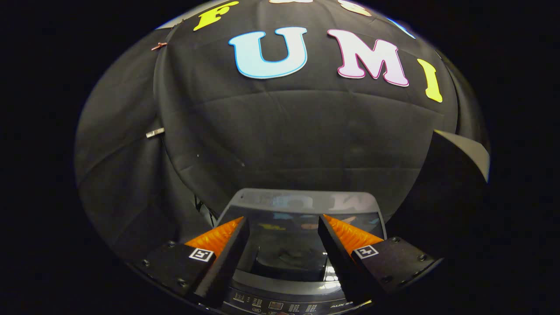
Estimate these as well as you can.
- cloth wall pixel: column 285, row 135
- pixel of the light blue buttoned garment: No light blue buttoned garment in this image.
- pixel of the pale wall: No pale wall in view.
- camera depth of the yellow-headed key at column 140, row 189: No yellow-headed key in this image.
